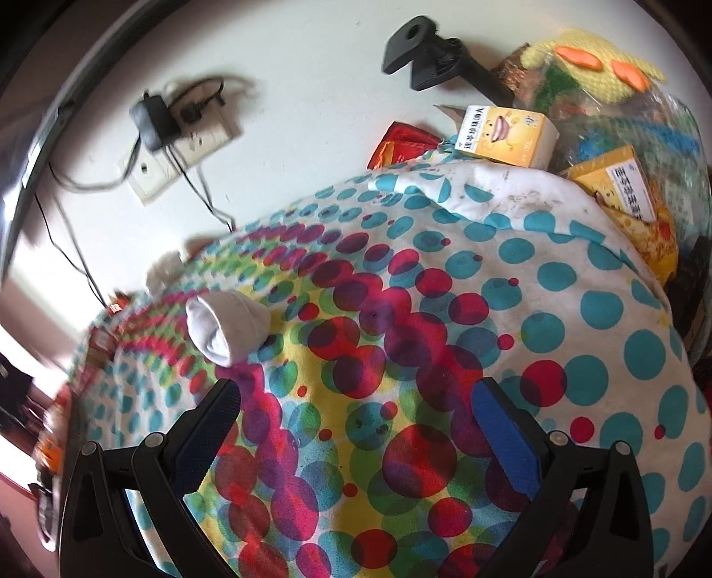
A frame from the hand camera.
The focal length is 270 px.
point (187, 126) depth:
23 centimetres
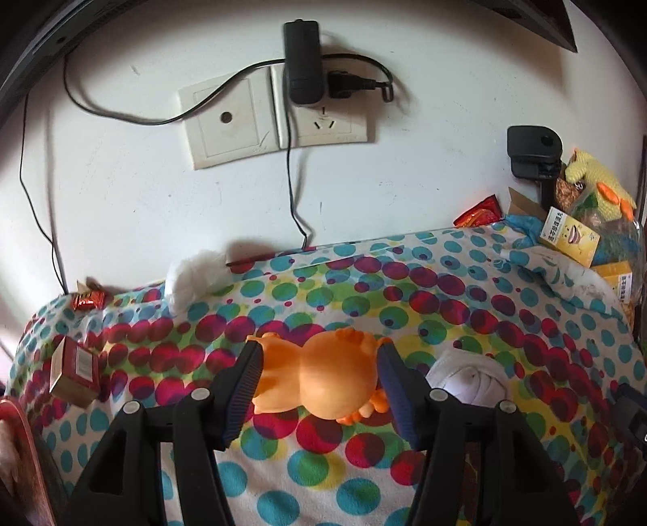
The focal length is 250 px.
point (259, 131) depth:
19 centimetres
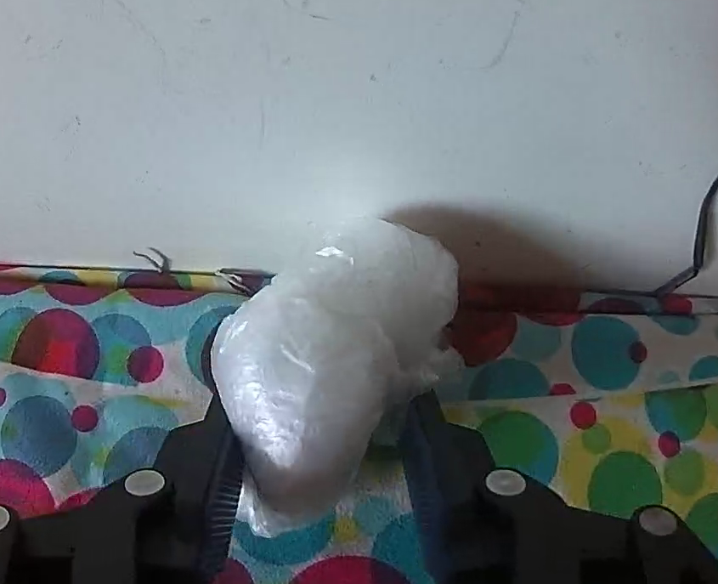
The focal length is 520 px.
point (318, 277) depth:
10 centimetres
